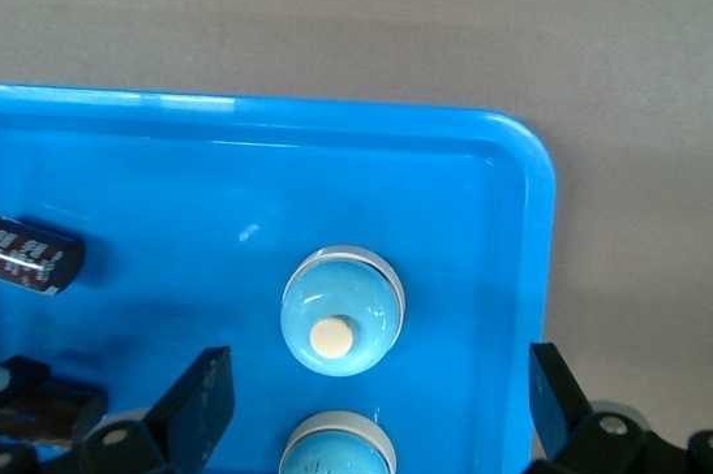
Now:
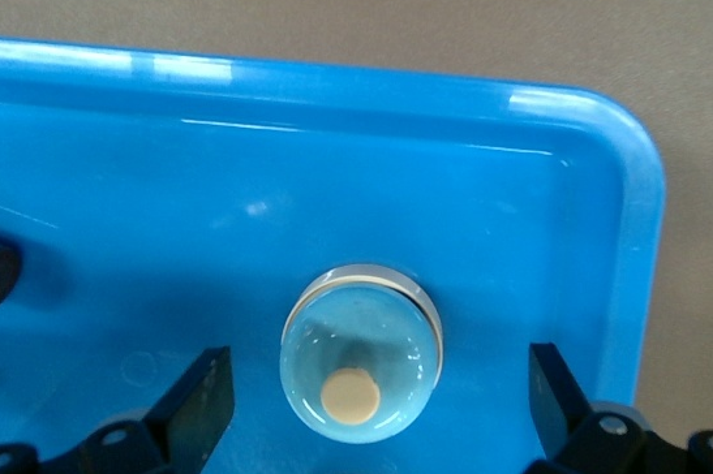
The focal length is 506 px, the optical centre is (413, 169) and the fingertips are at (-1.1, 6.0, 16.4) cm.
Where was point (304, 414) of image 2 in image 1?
[299, 355]
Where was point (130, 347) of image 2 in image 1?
[167, 314]
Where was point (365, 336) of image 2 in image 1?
[343, 296]
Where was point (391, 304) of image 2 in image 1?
[362, 273]
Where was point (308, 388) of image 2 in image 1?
[301, 335]
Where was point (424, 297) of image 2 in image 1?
[387, 267]
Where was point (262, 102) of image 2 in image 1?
[260, 127]
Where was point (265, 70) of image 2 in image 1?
[262, 104]
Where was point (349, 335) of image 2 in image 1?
[331, 296]
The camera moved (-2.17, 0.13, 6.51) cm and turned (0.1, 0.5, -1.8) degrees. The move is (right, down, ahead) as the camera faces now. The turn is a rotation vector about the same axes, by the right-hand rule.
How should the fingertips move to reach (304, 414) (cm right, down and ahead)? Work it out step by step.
In image 1: (299, 355)
Lens distortion: small
Corrected for the turn = (299, 355) rotated by (-0.1, -0.5, 1.8) degrees = (288, 353)
Shift in y = 353 - 414 = -61 px
Pixels from centre = 353 - 169 = 184 px
Depth = (focal length × move down - pixels from centre × move ahead) / shift = (506 × 0.13 - 184 × 6.51) / (-61) = (65.78 - 1197.84) / (-61) = -1132.06 / (-61) = 18.6 cm
Right of the camera = (x - centre x) × depth / focal length = (304 - 413) × 18.6 / 506 = -4.0 cm
Down from the camera = (y - centre y) × depth / focal length = (414 - 169) × 18.6 / 506 = 9.0 cm
Offset = (right, down, depth) - fingertips = (-4.0, 9.0, 18.6) - (-1.1, 6.0, 16.4) = (-2.9, 3.0, 2.2) cm
Between the fingers? no
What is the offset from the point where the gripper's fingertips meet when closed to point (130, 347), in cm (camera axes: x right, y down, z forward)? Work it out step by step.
In image 1: (167, 314)
Lens distortion: small
Corrected for the turn = (167, 314) rotated by (-0.1, -0.5, 1.8) degrees = (157, 308)
Shift in y = 308 - 347 = -39 px
Pixels from centre = 308 - 169 = 139 px
Depth = (focal length × move down - pixels from centre × move ahead) / shift = (506 × 0.13 - 139 × 6.51) / (-39) = (65.78 - 904.89) / (-39) = -839.11 / (-39) = 21.5 cm
Right of the camera ≈ -12.2 cm
Down from the camera ≈ 7.6 cm
Offset = (right, down, depth) - fingertips = (-12.2, 7.6, 21.5) - (-1.1, 6.0, 16.4) = (-11.1, 1.6, 5.1) cm
Between the fingers? no
